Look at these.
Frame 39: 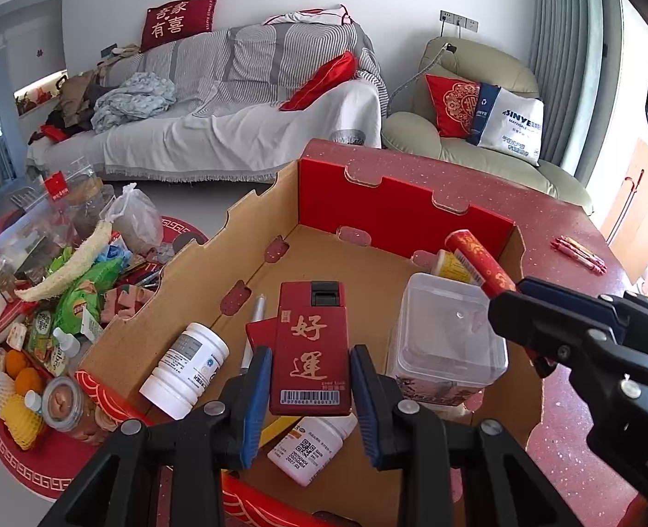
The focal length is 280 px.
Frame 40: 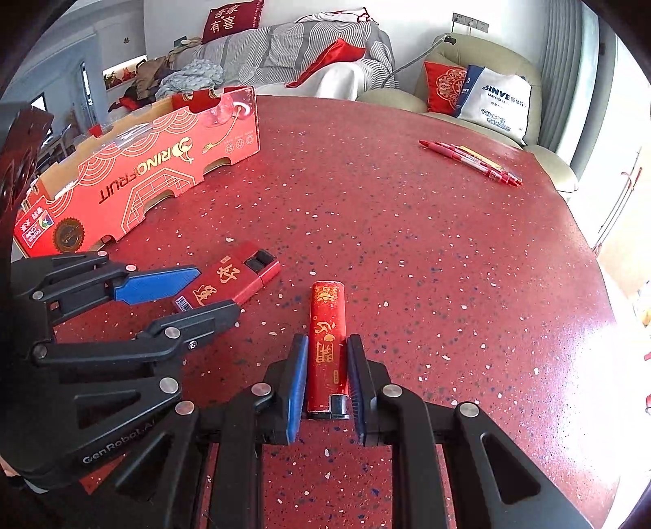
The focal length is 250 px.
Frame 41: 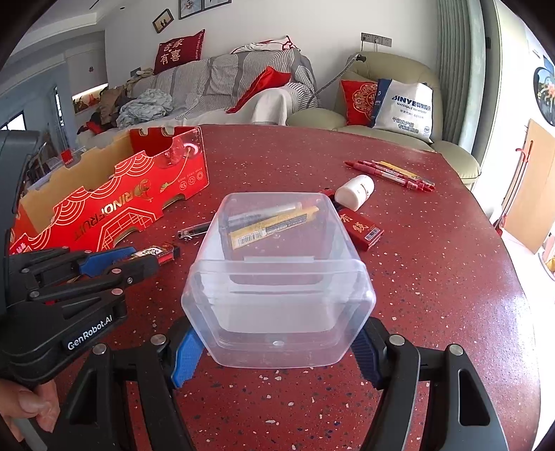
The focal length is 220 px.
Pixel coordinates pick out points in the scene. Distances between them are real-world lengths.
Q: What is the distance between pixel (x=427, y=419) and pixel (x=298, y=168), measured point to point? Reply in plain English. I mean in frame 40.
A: The distance is about 257 millimetres.
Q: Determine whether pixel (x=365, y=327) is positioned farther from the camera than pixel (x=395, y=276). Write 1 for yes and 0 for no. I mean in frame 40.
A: 0
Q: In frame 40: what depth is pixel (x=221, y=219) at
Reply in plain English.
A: Depth: 197 millimetres.
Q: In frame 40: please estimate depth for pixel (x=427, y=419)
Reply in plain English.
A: Maybe 57 millimetres.
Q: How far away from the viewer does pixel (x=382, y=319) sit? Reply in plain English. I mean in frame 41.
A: 143 millimetres or so.
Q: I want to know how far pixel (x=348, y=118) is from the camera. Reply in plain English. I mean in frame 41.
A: Roughly 1154 millimetres from the viewpoint.
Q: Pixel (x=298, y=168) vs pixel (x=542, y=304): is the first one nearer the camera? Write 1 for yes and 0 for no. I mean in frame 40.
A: 0
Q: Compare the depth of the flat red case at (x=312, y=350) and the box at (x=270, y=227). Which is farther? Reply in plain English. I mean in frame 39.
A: The box, by depth.
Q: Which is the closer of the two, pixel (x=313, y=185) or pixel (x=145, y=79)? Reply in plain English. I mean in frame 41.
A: Pixel (x=313, y=185) is closer to the camera.
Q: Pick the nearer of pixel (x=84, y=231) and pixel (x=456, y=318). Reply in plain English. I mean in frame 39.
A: Looks like pixel (x=456, y=318).
